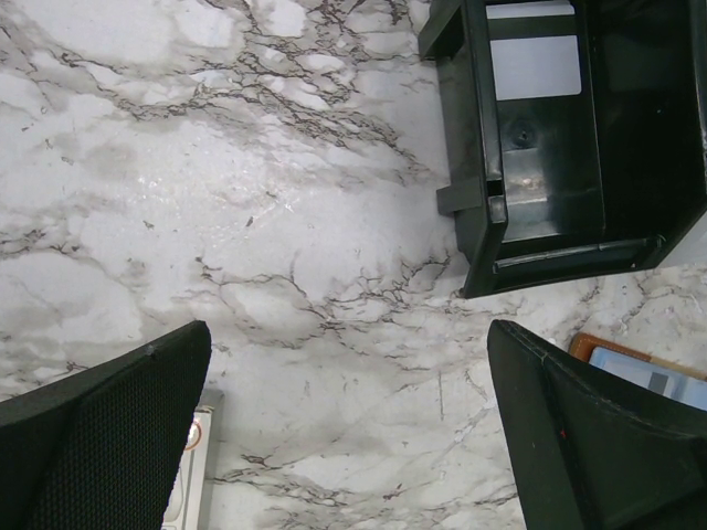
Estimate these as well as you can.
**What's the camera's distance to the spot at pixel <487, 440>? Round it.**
about 30cm

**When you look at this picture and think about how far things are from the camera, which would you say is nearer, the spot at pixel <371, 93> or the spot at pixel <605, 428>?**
the spot at pixel <605, 428>

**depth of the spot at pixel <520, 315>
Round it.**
about 30cm

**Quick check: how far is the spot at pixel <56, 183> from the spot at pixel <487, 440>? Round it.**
about 29cm

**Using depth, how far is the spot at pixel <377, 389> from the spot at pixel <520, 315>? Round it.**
about 10cm

